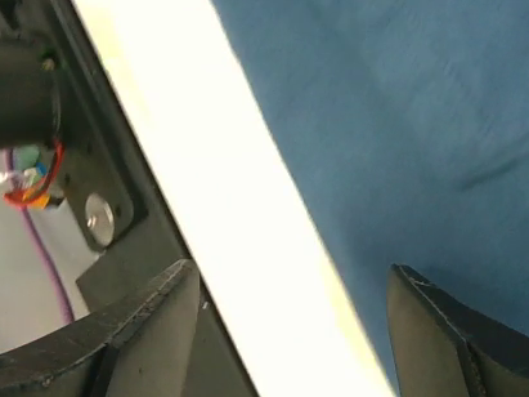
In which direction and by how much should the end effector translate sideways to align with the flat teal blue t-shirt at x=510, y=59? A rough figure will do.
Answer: right by 6 cm
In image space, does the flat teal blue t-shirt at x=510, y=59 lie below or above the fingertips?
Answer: above
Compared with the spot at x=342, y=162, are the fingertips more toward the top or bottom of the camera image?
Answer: bottom
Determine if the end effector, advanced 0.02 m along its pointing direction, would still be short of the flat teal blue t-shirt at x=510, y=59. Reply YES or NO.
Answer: YES
